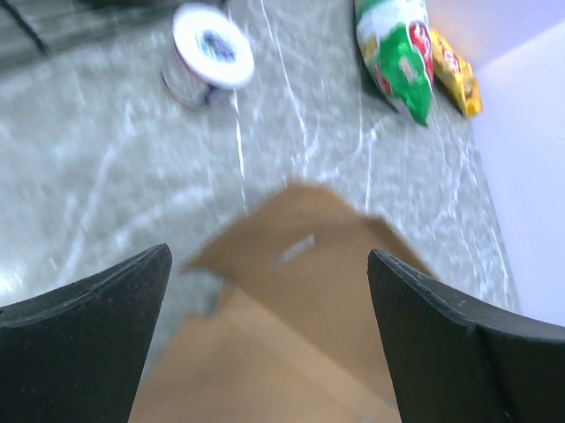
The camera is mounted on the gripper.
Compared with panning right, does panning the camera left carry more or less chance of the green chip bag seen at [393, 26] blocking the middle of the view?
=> Less.
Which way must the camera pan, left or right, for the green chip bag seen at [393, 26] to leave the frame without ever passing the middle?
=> Left.
